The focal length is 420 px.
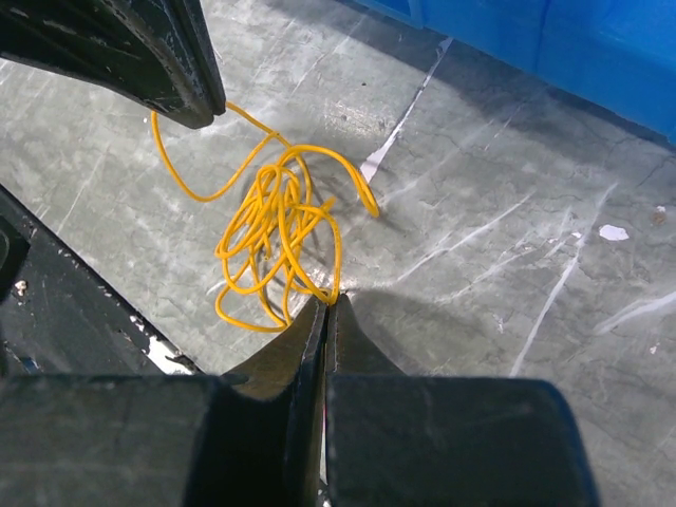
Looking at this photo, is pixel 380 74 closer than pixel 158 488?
No

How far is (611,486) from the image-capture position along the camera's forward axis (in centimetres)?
12.8

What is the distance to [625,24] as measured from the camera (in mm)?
89

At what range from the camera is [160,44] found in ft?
0.31

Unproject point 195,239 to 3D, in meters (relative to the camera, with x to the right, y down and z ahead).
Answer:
(-0.070, -0.006, 0.193)

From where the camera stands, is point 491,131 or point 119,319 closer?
point 491,131

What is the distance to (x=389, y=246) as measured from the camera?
0.526 feet

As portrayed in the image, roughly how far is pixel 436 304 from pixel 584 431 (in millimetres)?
61

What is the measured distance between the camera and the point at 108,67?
0.11 m

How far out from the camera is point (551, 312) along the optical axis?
0.14 meters

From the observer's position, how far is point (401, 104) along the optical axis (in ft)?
0.54

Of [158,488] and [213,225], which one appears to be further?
[213,225]

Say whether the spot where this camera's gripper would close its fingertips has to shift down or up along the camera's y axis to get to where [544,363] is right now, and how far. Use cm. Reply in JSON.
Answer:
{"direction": "down", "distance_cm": 1.9}

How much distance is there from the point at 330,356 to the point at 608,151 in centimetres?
11.7

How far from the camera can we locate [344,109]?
0.17m

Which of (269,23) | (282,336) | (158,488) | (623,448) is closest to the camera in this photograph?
(158,488)

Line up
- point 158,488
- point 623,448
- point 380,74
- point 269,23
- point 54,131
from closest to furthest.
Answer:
1. point 158,488
2. point 623,448
3. point 380,74
4. point 269,23
5. point 54,131

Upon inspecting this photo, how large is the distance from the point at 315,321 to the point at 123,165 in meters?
0.16

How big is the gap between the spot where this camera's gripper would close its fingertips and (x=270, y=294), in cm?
3.8

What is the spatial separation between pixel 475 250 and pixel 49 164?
238mm

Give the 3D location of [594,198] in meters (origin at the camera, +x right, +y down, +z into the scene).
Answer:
(0.083, -0.018, 0.137)

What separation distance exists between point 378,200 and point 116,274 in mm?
140

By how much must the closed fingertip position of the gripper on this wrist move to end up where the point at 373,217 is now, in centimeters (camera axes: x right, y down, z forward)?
(1.6, -3.2, 1.4)

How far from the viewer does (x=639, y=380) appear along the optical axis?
128 millimetres

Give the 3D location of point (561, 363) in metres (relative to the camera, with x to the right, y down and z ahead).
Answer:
(0.071, 0.037, 0.136)

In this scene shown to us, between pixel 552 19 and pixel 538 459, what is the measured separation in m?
0.10

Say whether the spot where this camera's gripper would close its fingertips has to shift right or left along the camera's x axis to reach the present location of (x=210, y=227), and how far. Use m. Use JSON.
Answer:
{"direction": "left", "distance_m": 0.057}
